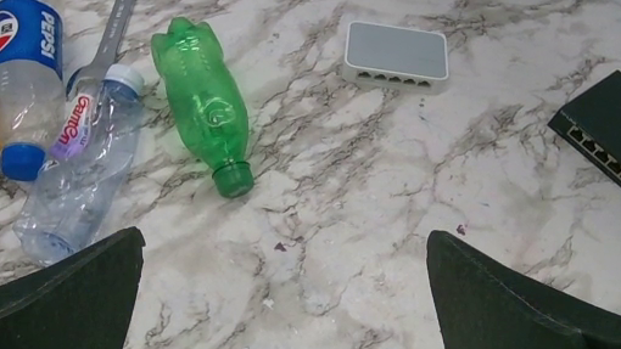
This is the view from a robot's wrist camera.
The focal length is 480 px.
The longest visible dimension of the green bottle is 16 cm.
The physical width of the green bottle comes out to 6 cm.
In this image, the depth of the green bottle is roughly 39 cm.
